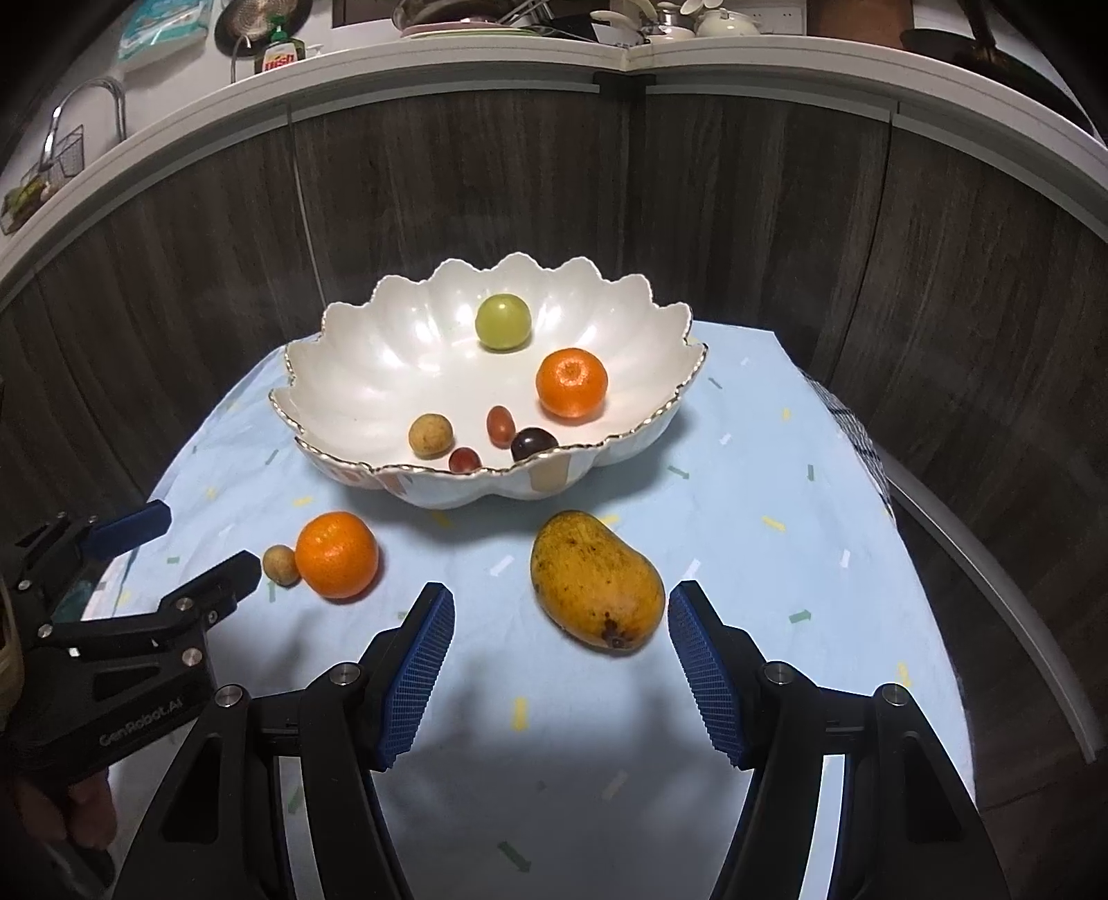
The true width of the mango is 4.5 centimeters.
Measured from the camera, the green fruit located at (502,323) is 32.4 centimeters away.
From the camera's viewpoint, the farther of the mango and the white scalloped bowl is the white scalloped bowl.
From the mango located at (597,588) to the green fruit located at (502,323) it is 23.8 centimeters.
